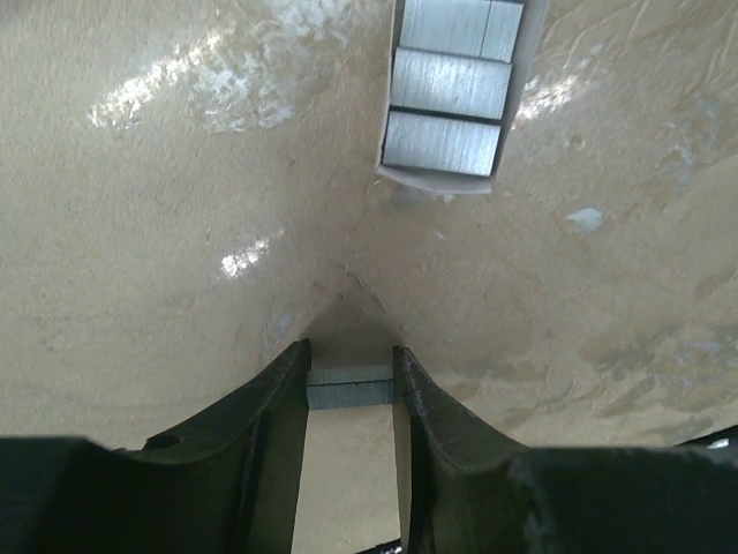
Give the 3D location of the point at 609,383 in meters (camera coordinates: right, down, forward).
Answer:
(0.082, 0.036, 0.158)

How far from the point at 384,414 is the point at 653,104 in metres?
0.127

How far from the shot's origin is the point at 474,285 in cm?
13.9

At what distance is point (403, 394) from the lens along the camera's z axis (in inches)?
3.94

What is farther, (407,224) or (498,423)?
(498,423)

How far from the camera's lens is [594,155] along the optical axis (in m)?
0.120

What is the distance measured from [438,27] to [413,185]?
35mm

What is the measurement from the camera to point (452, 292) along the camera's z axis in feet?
0.460

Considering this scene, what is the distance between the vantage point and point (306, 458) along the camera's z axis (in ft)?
0.577

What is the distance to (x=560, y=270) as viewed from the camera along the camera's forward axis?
13.7 centimetres

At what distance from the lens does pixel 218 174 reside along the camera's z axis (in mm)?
123

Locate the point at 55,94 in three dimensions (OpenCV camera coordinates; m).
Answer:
(-0.082, -0.047, 0.113)

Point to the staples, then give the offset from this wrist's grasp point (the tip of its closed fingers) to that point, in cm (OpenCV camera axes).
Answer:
[352, 390], offset (0.0, 1.2, 0.0)

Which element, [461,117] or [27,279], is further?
[27,279]

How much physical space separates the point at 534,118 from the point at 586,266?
0.159ft

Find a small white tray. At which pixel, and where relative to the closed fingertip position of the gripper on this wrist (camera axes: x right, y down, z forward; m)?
[513, 81], offset (0.040, -0.070, -0.046)

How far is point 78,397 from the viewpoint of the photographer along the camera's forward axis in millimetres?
161

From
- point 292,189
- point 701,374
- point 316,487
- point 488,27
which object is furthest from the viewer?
point 316,487

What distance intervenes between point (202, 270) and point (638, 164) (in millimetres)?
129
